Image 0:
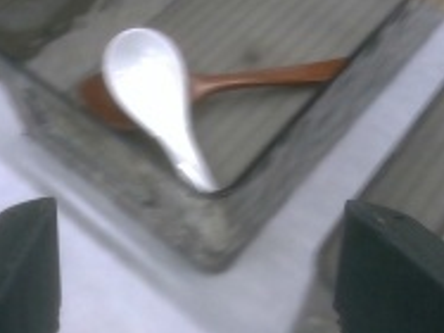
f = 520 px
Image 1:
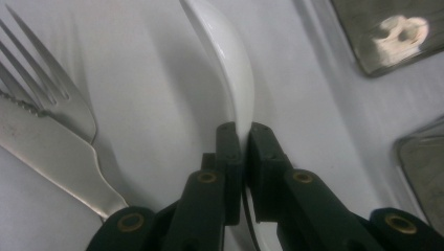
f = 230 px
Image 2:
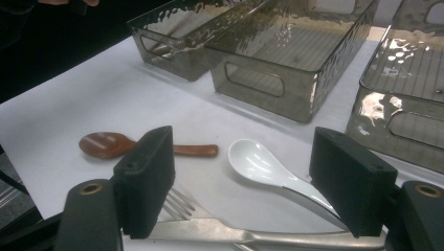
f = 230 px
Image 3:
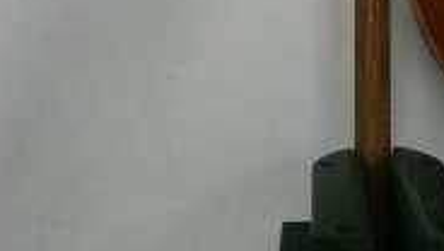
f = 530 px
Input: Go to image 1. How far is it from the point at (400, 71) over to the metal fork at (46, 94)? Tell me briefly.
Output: ~20.3 cm
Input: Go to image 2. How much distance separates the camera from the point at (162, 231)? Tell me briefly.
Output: The camera is 20.5 cm from the point at (162, 231).
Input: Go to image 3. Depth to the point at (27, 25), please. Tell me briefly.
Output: Estimated at 12.7 cm.
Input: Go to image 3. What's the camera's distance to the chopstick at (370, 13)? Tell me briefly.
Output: About 9.3 cm from the camera.
